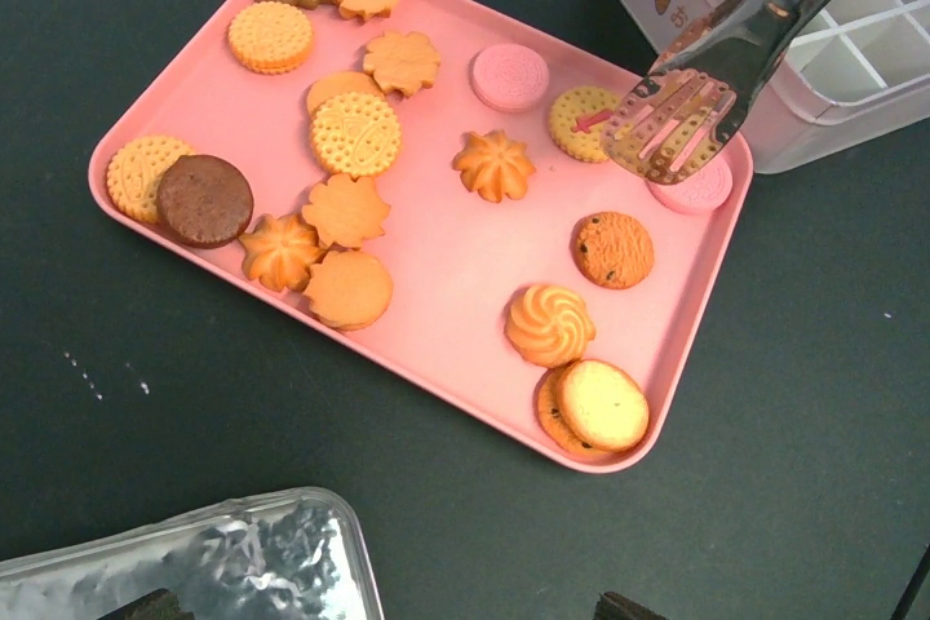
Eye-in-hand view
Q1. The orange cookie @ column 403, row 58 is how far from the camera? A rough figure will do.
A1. 31 cm, roughly.

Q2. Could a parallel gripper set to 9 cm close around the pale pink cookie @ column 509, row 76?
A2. Yes

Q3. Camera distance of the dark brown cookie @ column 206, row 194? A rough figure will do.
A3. About 26 cm from the camera.

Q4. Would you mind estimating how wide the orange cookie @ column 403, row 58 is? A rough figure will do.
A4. Approximately 4 cm.

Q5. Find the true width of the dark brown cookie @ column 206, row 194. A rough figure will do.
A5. Around 4 cm across.

